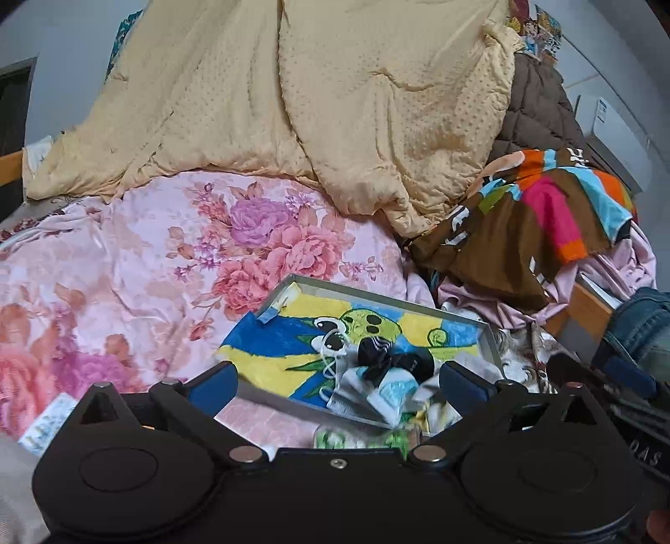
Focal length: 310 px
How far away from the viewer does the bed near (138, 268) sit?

43.7 centimeters or so.

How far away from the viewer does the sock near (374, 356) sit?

33.3 centimeters or so.

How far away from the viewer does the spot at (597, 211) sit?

43.4 centimeters or so.

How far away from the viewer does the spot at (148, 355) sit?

30.8 centimeters or so.

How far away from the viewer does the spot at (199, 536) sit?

3.5 centimeters or so.

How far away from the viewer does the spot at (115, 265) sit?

40.8 centimeters or so.

